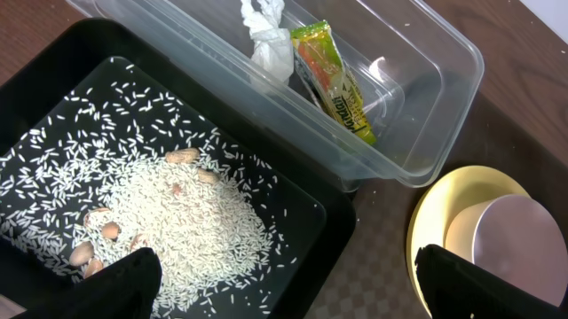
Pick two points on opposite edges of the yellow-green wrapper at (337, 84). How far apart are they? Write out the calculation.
Real size: about 3.9 cm
Edge pixels: (318, 94), (353, 77)
Size in the image = sqrt((353 - 318)^2 + (94 - 77)^2) = 39 px
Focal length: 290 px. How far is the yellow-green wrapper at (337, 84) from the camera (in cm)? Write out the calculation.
Depth = focal length * real size / size in the image = 290 * 3.9 / 39 = 29.0 cm
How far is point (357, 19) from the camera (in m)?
0.264
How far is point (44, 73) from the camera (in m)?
0.211
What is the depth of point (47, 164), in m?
0.223
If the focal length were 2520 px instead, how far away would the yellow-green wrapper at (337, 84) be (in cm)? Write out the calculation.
Depth = focal length * real size / size in the image = 2520 * 3.9 / 39 = 252.0 cm
